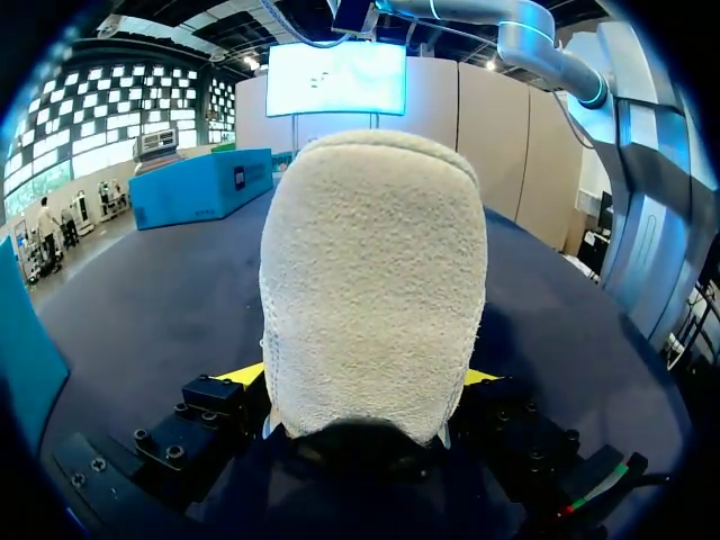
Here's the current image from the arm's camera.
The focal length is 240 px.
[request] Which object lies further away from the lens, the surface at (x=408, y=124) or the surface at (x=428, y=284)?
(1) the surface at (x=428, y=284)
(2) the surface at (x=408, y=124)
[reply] 2
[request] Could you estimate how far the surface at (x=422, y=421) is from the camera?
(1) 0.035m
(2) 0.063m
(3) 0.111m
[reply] 2
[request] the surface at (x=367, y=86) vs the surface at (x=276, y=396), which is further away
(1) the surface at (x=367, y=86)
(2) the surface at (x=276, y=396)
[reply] 1
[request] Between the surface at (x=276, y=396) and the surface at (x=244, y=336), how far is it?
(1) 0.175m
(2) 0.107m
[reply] 2
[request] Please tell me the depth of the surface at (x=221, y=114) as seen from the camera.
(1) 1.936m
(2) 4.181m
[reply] 2
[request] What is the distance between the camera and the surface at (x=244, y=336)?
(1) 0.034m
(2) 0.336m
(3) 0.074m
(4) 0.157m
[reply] 4
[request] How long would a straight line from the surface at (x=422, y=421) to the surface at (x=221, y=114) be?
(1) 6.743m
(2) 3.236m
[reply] 1
